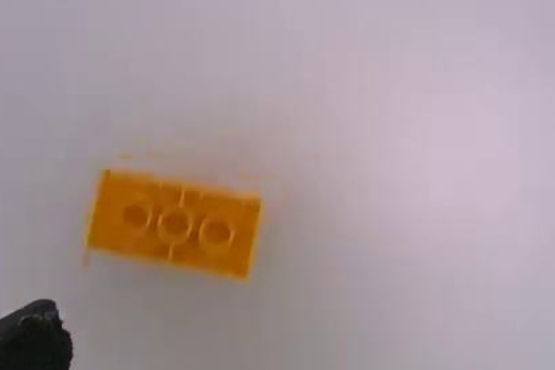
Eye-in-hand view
By how much, and which way, is the yellow-orange block off to the side of the gripper (cm)?
Left: 6.4 cm
In the approach direction, what's the distance between the fingertips and the yellow-orange block (cm)?
Roughly 9.5 cm
